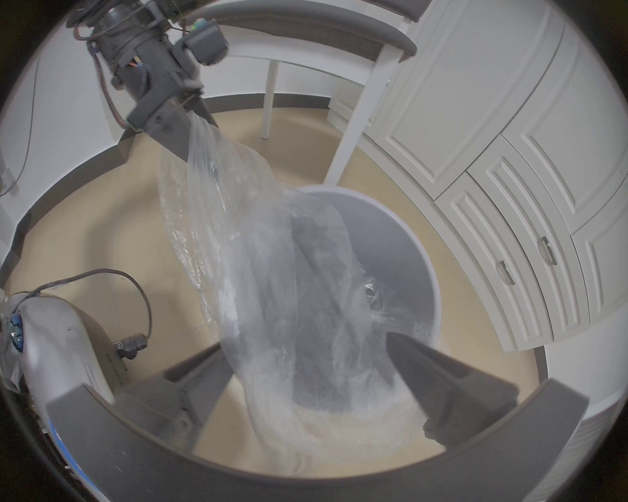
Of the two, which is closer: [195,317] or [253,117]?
[195,317]

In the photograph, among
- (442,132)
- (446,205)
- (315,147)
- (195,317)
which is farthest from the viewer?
(315,147)

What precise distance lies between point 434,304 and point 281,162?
621 mm

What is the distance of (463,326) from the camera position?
0.445 metres

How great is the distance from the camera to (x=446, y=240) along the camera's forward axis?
605 mm

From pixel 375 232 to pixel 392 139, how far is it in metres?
0.672

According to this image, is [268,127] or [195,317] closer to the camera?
[195,317]

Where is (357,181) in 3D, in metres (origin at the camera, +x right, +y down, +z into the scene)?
(0.175, -0.278, 0.635)

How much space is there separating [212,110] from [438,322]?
1198mm

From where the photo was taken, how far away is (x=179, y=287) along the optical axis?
30.0 cm

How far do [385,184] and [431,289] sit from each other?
641 millimetres

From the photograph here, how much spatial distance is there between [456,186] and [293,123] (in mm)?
819

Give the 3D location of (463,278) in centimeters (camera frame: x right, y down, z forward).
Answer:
(61.4, 11.1, 55.2)

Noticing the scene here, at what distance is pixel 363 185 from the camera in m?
0.633

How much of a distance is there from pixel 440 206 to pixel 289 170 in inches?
23.75

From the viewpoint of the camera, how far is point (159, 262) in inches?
12.05

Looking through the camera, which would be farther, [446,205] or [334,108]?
[334,108]

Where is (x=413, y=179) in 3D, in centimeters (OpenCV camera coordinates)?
(42.8, -31.0, 63.2)

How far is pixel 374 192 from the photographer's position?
2.075 ft

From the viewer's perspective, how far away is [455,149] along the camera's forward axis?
429 mm

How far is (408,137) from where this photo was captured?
0.559 metres

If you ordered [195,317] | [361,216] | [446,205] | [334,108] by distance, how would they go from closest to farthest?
[361,216] → [195,317] → [446,205] → [334,108]

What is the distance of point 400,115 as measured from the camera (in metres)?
0.533
